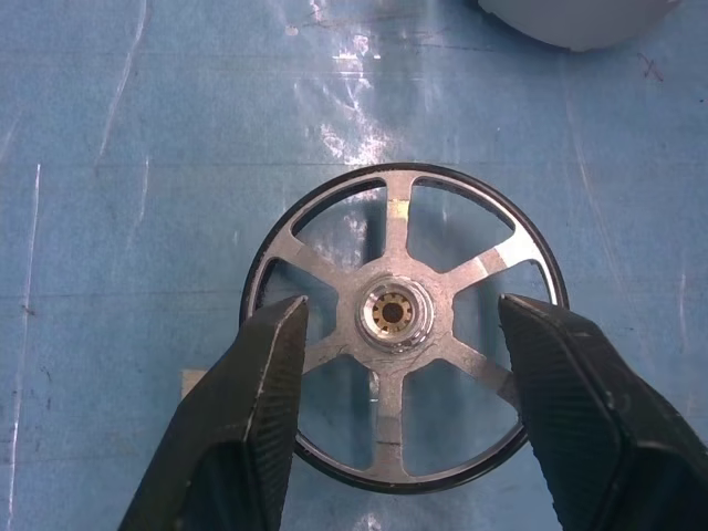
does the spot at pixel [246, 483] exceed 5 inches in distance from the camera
Nope
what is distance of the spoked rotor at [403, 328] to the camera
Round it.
4 inches
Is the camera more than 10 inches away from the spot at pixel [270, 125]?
Nope
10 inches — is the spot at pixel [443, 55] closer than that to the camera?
Yep
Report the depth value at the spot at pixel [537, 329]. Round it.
3 inches
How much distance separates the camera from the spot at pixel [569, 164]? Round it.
6 inches
